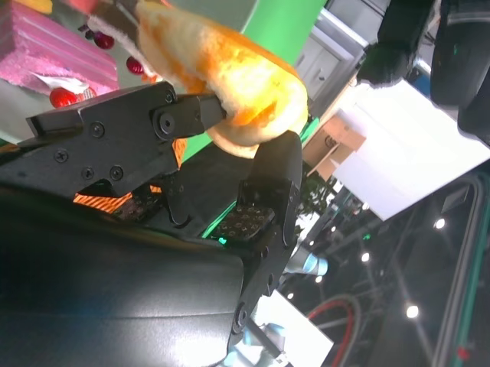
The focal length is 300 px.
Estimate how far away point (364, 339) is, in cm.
463.5
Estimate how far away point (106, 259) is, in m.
0.07
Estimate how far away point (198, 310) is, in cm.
8.7
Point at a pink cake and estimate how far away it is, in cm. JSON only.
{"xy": [46, 54], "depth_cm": 15.8}
